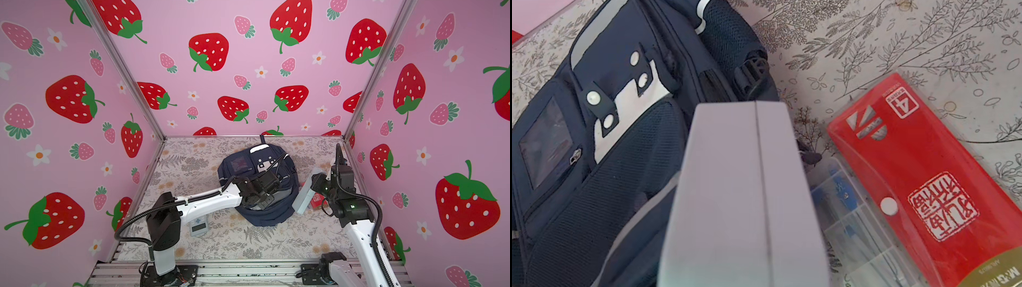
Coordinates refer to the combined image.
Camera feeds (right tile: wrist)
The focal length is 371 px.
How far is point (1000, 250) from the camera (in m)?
0.254
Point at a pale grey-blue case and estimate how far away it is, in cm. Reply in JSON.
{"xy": [735, 229], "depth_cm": 6.8}
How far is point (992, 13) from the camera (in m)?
0.308
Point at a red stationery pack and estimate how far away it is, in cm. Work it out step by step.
Position in the image: (940, 195)
Endpoints: (893, 230), (978, 164)
Size in pixels = sqrt((978 - 893)^2 + (230 - 164)^2) = 108 px
Actual size ≈ 7.8 cm
Distance from the camera = focal length * actual size / size in pixels = 371 * 7.8 / 108 = 26.8 cm
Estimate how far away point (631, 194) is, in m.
0.328
